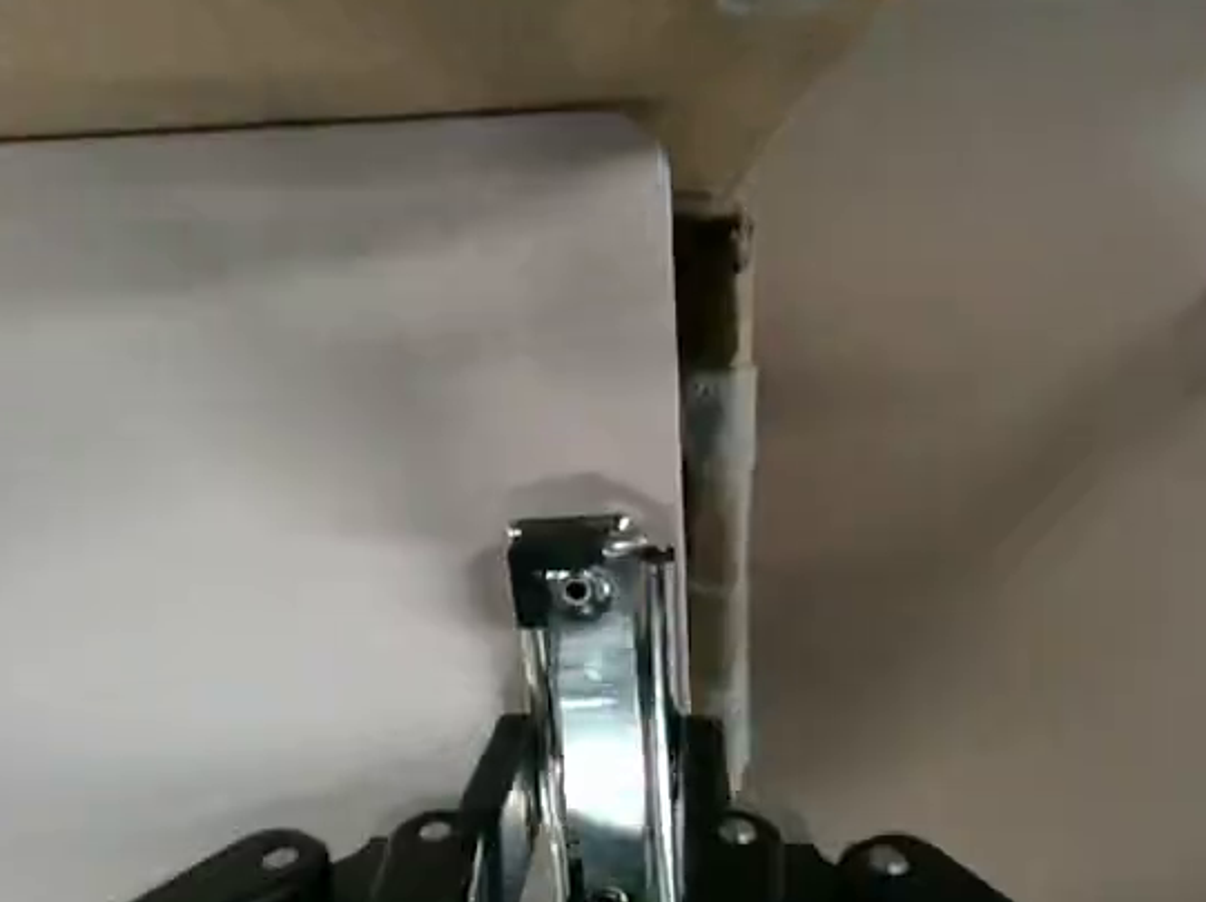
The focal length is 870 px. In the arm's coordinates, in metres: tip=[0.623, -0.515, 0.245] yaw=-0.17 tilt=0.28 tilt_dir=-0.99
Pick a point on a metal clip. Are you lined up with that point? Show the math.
Metal clip: pixel (594, 586)
Spot straight below the gripper: (613, 762)
Offset right in the image ≈ -0.003 m
Offset up in the image ≈ 0.035 m
Image right, in the arm's axes = (cos(yaw), sin(yaw)) = (cos(-0.17), sin(-0.17)) = (0.986, -0.169)
Image up, in the arm's axes = (-sin(yaw), cos(yaw)) = (0.169, 0.986)
Move = offset right * image right + offset up * image up = -0.003 * (0.986, -0.169) + 0.035 * (0.169, 0.986) = (0.003, 0.035) m
New position = tip + move = (0.623, -0.515) + (0.003, 0.035) = (0.626, -0.480) m
Distance to move = sqrt(0.003^2 + 0.035^2) = 0.035 m
Lined up (within 0.02 m)? 0.035 >= 0.02, so no
